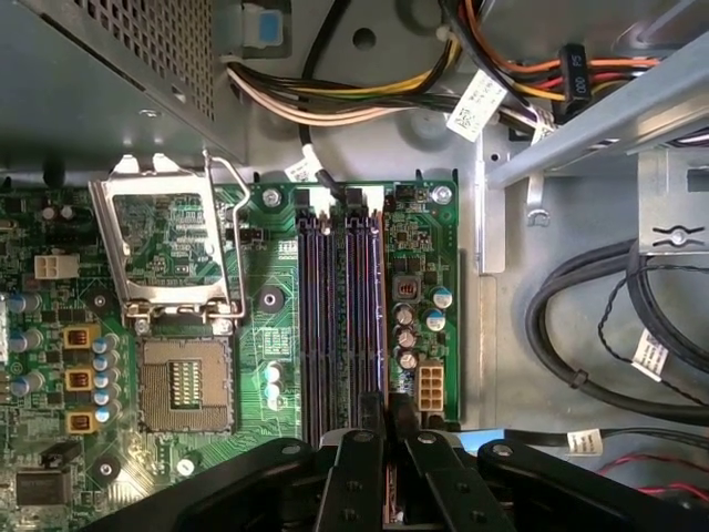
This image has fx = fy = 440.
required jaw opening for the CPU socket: 0.040 m
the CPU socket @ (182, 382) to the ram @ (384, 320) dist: 0.093 m
